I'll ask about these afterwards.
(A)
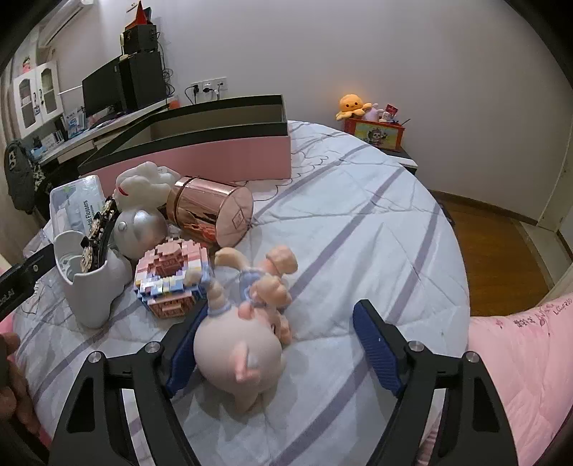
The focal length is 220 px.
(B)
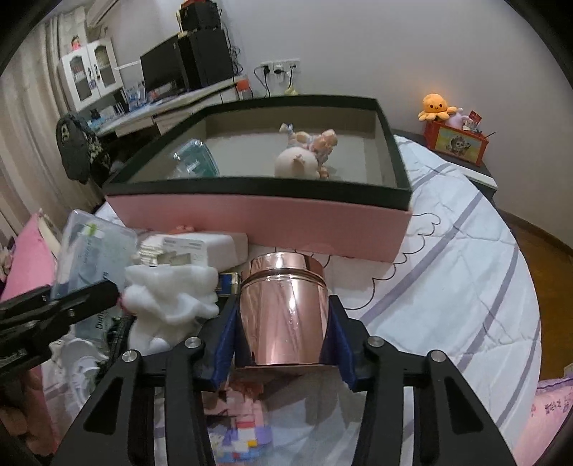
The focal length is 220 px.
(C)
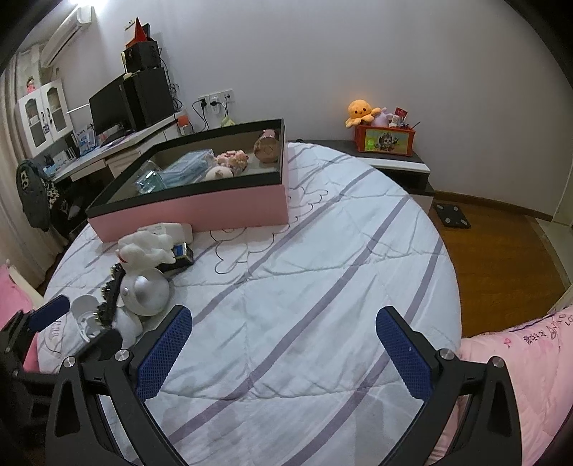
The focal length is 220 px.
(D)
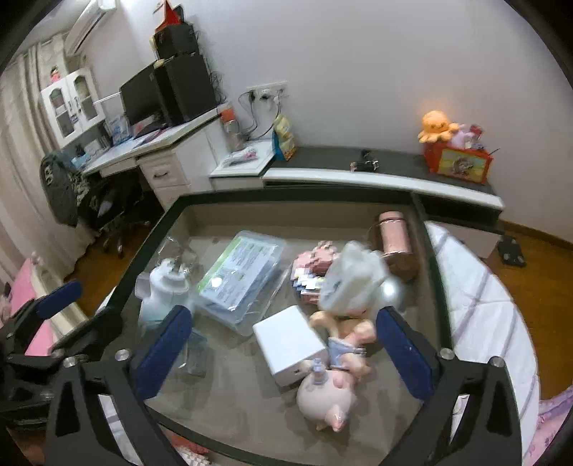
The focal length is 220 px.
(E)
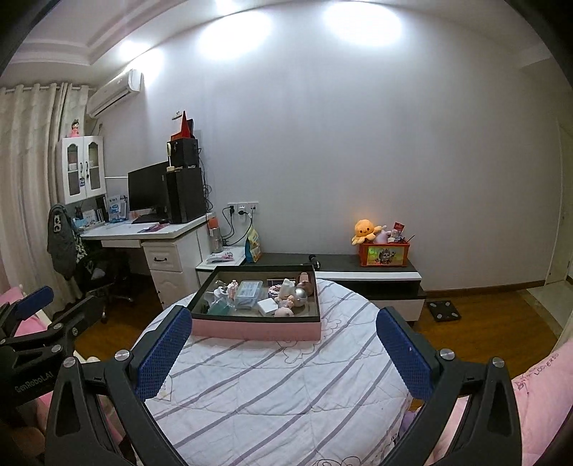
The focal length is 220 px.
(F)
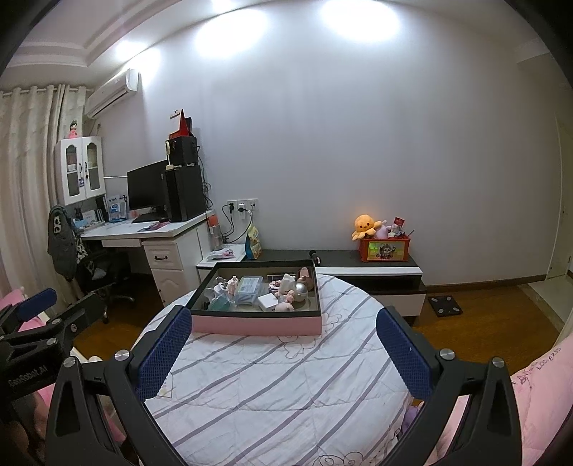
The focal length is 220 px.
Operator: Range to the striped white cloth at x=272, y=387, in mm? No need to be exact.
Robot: 294 mm.
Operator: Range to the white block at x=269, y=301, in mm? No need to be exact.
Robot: 485 mm.
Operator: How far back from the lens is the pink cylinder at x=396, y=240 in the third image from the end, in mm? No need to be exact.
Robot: 169 mm.
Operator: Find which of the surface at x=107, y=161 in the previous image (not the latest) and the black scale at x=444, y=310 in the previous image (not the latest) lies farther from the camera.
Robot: The surface at x=107, y=161 in the previous image (not the latest).
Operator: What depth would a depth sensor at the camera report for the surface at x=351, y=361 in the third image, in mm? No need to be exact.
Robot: 121 mm.
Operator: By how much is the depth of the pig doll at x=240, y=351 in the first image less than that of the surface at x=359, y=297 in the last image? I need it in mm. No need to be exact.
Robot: 436 mm.
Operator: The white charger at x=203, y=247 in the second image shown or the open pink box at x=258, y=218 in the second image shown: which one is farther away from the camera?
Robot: The open pink box.
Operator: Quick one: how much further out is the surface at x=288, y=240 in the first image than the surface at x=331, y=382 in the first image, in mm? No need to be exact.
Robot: 68 mm.
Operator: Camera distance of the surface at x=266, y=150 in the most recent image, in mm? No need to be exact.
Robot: 1452 mm.
